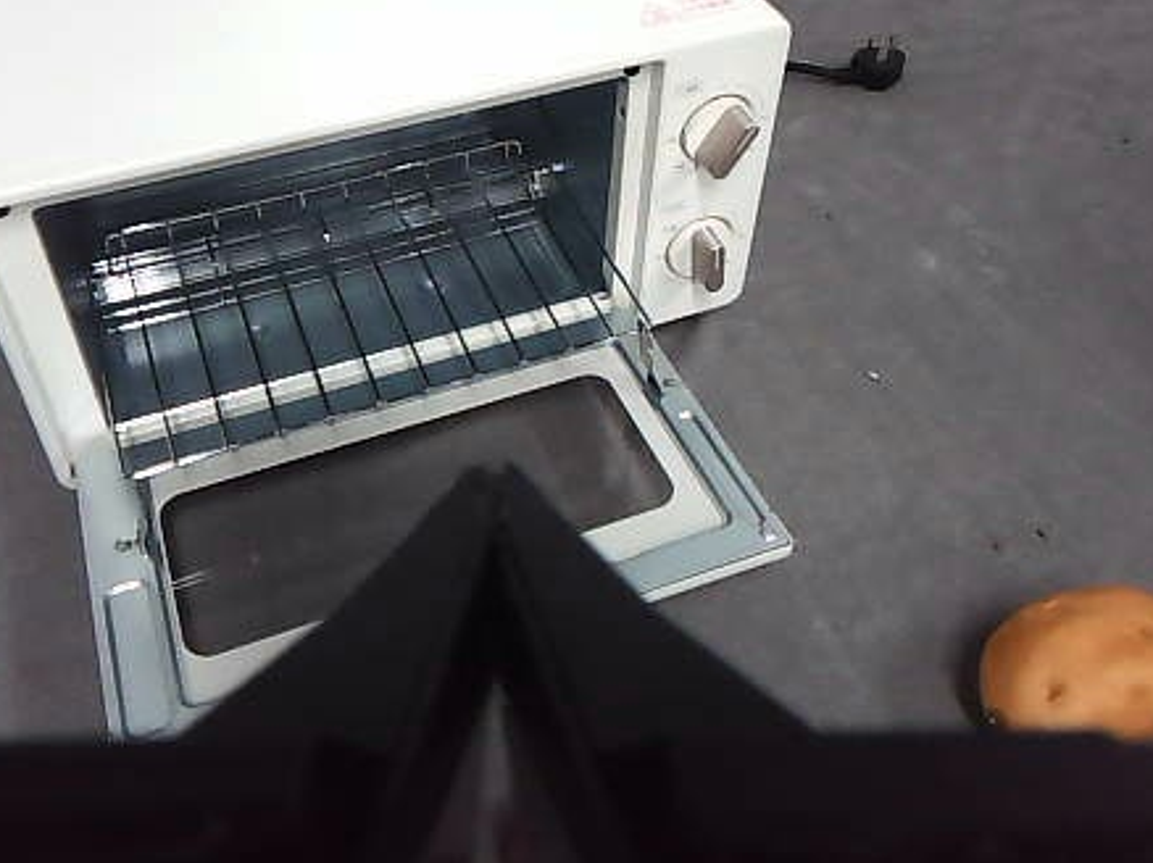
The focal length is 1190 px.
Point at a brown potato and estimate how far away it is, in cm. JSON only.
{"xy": [1096, 661], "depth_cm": 46.5}
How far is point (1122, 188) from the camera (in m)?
0.760
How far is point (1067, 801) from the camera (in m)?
0.053
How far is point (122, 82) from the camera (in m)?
0.497
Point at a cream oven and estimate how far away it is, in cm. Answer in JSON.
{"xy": [340, 135], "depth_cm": 48.5}
